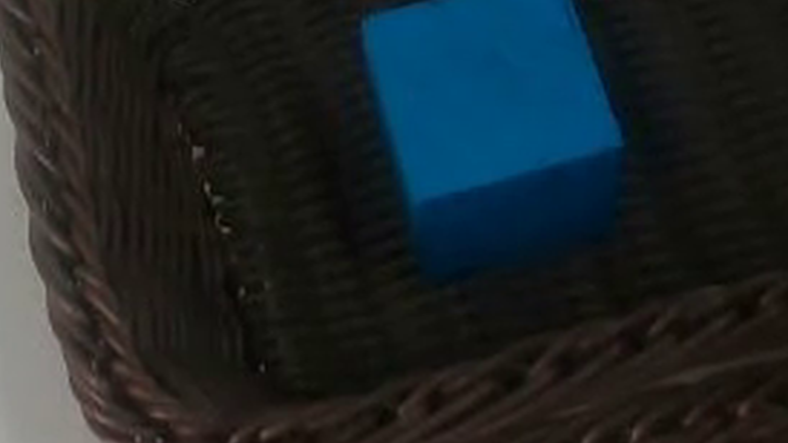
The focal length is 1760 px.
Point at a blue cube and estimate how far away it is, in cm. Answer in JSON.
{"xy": [504, 136], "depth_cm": 39.4}
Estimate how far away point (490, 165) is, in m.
0.391
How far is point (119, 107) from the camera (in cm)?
43.0
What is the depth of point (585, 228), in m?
0.427
